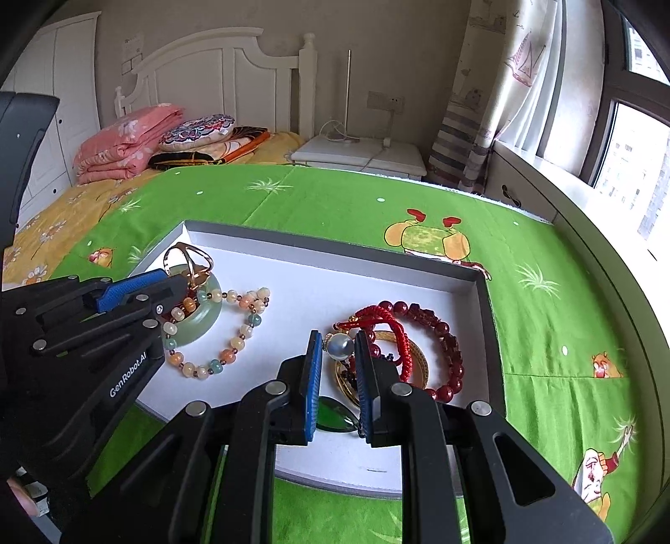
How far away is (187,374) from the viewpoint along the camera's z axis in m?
0.145

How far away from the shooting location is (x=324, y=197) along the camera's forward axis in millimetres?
336

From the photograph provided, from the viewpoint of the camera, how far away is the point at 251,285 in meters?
0.213

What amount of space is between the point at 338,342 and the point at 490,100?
82.8 centimetres

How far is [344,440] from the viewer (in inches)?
5.14

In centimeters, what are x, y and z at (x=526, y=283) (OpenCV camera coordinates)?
(21.5, 0.7, 23.5)

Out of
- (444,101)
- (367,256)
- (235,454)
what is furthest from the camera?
(444,101)

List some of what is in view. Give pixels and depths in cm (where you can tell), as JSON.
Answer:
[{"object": "jade bangle", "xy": [207, 312]}, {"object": "gold bangle", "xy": [421, 365]}, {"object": "gold ring", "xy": [188, 260]}, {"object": "green pendant", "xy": [335, 418], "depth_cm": 13.4}, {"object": "pastel bead bracelet", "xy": [235, 351]}]

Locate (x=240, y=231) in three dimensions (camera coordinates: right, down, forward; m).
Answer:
(-0.090, -0.042, 0.227)

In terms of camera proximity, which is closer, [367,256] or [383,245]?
[367,256]

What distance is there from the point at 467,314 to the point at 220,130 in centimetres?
112.9

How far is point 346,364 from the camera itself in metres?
0.155

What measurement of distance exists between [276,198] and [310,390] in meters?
0.299

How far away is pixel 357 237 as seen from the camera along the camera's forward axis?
0.900 feet

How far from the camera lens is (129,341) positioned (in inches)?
2.92

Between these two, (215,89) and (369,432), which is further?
(215,89)

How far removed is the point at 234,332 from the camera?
17.9 cm

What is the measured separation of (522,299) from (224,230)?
30.8cm
